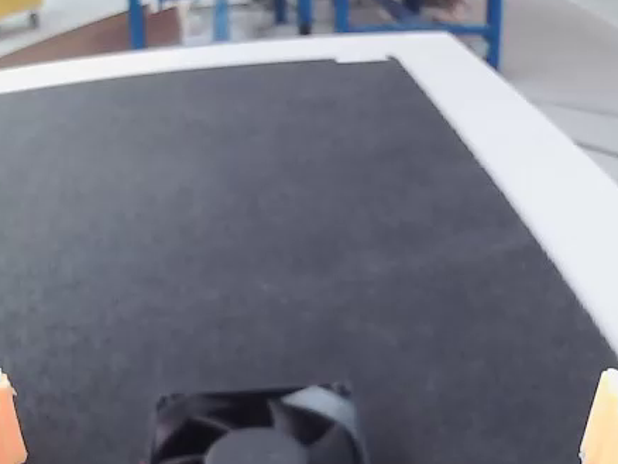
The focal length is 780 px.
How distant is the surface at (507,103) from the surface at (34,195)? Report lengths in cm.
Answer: ~52.4 cm
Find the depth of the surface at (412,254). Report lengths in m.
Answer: ~0.534 m
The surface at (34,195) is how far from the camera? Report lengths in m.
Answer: ~0.637 m
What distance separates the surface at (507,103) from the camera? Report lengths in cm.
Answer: ~85.5 cm
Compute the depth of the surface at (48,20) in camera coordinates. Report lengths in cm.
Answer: ~450.5 cm
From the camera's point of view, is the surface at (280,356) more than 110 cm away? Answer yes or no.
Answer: no
